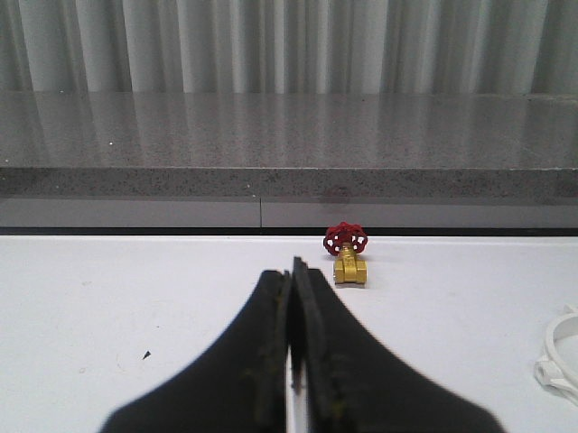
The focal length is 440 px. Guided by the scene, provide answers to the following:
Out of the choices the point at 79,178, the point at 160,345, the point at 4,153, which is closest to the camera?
the point at 160,345

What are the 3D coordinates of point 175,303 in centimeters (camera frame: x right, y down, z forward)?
(-11.7, 11.0, 45.5)

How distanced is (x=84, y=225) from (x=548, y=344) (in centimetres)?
55.4

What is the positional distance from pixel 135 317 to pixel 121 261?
12.3 centimetres

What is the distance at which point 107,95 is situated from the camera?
1.14 m

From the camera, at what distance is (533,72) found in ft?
3.46

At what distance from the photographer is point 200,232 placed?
0.61m

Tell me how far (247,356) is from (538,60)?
3.911 ft

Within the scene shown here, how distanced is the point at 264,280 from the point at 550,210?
0.57m

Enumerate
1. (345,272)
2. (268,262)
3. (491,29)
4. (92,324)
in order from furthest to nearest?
1. (491,29)
2. (268,262)
3. (345,272)
4. (92,324)

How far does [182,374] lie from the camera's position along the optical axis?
0.07 metres

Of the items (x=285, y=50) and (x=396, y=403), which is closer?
(x=396, y=403)

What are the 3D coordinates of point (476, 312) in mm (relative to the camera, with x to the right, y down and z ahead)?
(183, 114, 437)

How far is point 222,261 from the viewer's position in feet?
1.75

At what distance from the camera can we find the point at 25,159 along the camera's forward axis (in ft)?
1.99

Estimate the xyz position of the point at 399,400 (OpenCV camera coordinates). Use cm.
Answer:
(1.6, 2.9, 6.4)

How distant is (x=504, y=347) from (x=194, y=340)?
0.898ft

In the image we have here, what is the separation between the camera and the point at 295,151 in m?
0.63

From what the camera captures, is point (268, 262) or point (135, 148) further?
point (135, 148)

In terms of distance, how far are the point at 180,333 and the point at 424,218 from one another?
345 mm

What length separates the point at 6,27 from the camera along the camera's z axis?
3.565 ft

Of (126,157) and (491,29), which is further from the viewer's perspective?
(491,29)

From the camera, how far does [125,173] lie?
0.57 metres
